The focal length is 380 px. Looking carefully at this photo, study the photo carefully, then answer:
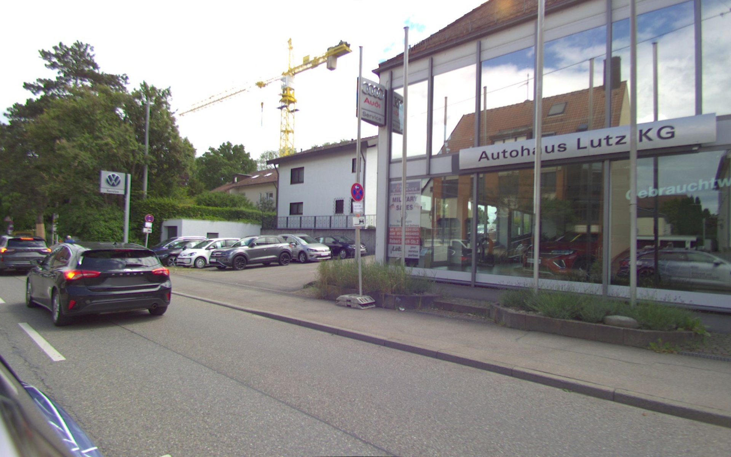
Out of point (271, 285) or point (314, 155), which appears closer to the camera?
point (271, 285)

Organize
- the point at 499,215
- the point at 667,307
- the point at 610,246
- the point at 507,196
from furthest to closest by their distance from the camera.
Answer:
the point at 499,215, the point at 507,196, the point at 610,246, the point at 667,307

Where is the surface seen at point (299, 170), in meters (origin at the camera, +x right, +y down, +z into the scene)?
(-5.05, -4.62, 31.65)

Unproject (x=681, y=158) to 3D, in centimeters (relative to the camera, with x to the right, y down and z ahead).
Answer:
(791, -164, 933)

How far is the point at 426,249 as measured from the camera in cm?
1116

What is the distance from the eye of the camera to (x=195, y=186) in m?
76.9

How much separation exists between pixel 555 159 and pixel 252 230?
85.2 feet

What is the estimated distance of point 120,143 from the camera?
89.2 feet

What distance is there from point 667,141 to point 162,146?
3182 cm

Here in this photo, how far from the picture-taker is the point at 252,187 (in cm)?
4413

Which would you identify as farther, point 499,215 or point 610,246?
point 499,215

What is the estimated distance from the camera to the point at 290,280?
12728 mm

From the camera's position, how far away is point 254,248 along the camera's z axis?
1805cm

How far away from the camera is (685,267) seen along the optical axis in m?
13.9

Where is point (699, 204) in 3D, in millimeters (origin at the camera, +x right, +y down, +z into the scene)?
(16397, -1077, 18351)

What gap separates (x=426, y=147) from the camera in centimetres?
1087

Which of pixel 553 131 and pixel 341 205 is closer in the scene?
pixel 553 131

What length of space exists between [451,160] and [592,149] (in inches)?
134

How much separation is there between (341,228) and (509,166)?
766 inches

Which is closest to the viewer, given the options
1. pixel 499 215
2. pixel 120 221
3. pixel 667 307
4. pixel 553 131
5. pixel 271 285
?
pixel 667 307

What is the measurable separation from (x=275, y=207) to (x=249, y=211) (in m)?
6.71

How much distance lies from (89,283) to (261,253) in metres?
12.2

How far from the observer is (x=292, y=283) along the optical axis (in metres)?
12.2
